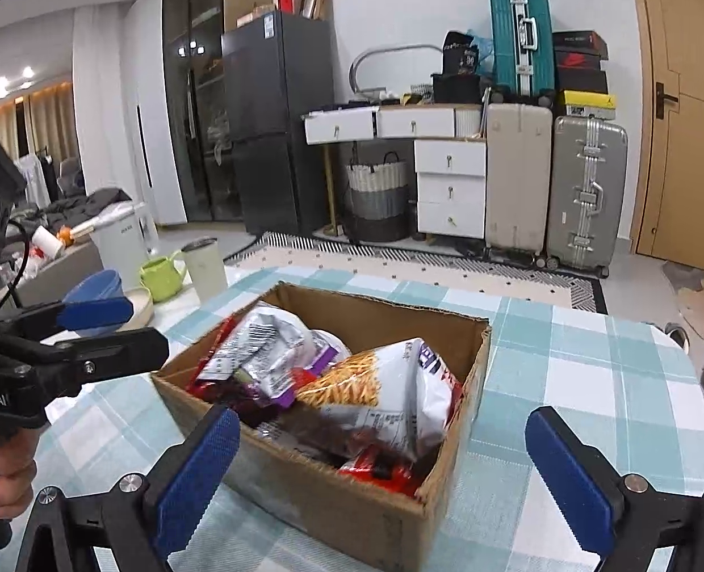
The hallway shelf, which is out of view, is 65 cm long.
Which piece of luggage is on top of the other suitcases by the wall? The teal suitcase
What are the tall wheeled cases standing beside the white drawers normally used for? Carrying belongings when travelling
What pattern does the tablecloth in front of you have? Checkered
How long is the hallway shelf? The hallway shelf is 65 cm long.
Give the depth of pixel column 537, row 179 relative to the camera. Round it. 6 ft
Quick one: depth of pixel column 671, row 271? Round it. 6 ft
